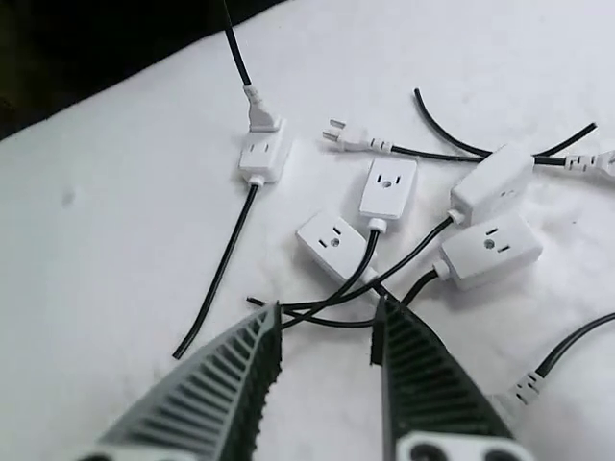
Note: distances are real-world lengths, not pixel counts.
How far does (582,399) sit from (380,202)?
5.68 inches

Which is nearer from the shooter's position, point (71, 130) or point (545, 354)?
point (545, 354)

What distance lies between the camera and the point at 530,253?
9.11 inches

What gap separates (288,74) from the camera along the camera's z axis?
376 mm

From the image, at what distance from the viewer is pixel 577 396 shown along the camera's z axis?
0.21 m

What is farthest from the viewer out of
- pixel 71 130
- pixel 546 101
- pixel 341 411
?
pixel 71 130

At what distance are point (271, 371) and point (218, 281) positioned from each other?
0.608 feet

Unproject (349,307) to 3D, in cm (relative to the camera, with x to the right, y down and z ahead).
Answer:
(2.5, 4.6, 26.2)

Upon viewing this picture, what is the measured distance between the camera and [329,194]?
30.4 centimetres

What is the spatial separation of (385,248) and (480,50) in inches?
7.12

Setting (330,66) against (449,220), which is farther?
(330,66)

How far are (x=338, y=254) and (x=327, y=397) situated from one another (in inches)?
3.18

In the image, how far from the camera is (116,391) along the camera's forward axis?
10.82 inches

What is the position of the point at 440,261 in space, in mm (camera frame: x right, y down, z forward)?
(75, 17, 247)

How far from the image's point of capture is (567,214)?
10.07 inches

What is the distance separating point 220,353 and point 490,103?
11.08 inches

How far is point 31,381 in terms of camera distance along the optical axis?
294 millimetres

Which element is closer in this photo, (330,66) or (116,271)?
(116,271)

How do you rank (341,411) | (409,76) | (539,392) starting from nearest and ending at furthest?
(539,392)
(341,411)
(409,76)

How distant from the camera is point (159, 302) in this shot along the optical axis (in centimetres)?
29.8

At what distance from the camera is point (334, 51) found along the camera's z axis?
375 mm

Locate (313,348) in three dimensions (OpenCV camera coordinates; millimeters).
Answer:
(3, 69, 256)
